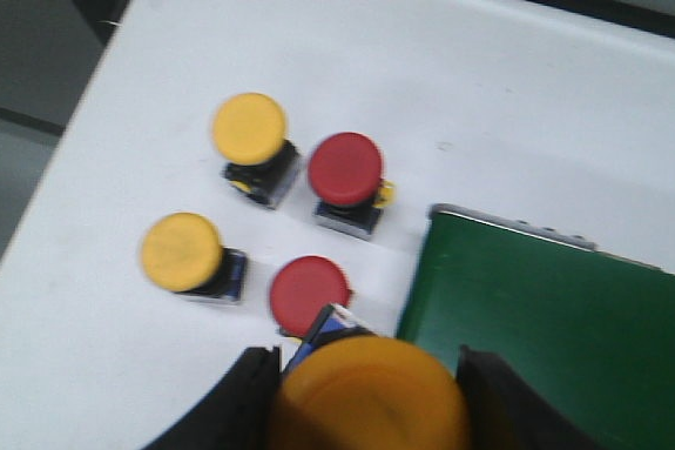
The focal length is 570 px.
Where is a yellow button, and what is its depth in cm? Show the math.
Position in the image: (369, 441)
Edges: (268, 444), (468, 444)
Apparent size = 468 - 268 = 200 px
Real size: about 3.6 cm
Distance = focal length * real size / apparent size = 570 * 3.6 / 200 = 10.3 cm
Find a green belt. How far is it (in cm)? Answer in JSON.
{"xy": [580, 354], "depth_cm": 26.6}
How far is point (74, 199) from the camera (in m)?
0.356
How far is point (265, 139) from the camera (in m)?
0.286
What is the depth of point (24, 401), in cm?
32.7
